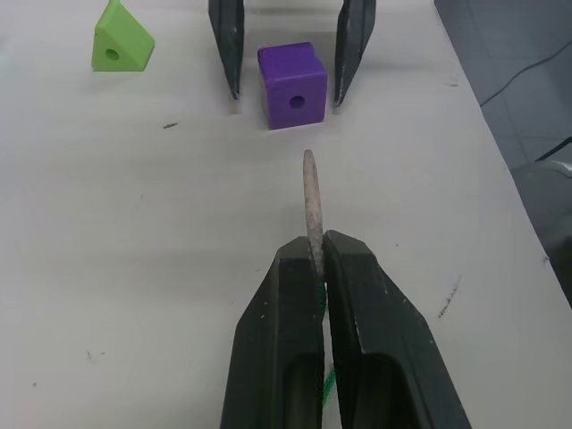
In the real world, how wide is the purple block seen at (295,76)?

28 mm.

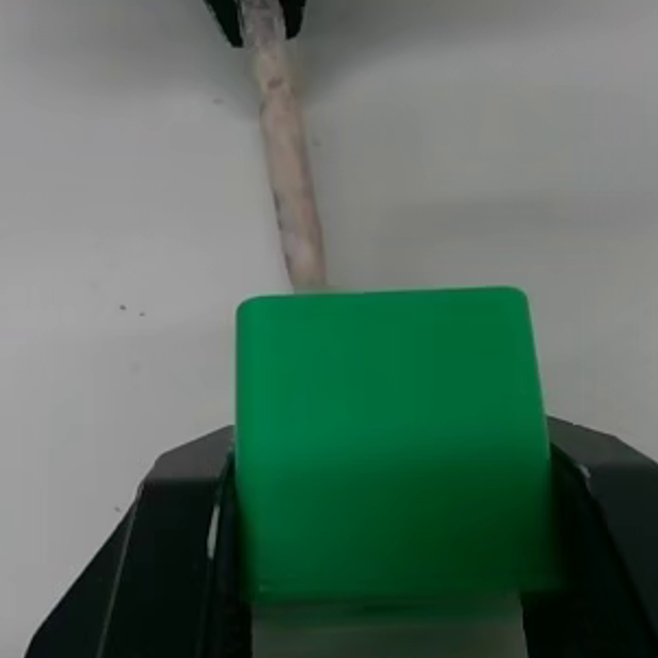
In the real world, how wide is the green block?

27 mm.

